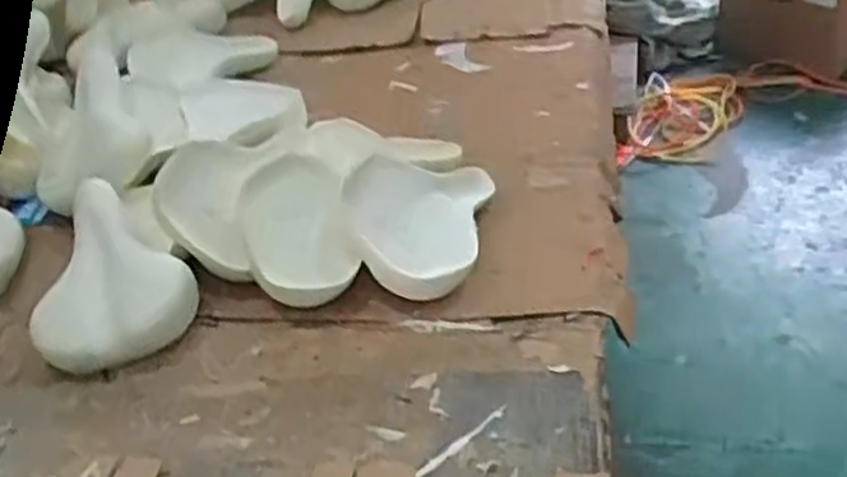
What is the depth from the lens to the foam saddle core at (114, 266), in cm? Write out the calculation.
Edge pixels: (112, 185), (47, 361)
True size parallel to the image plane ≈ 23.2 cm
Size in pixels = √((112 − 47)² + (361 − 185)²) = 188 px
Focal length ≈ 890 px
Depth = focal length × true size / size in pixels = 890 × 23.2 / 188 = 109.8 cm
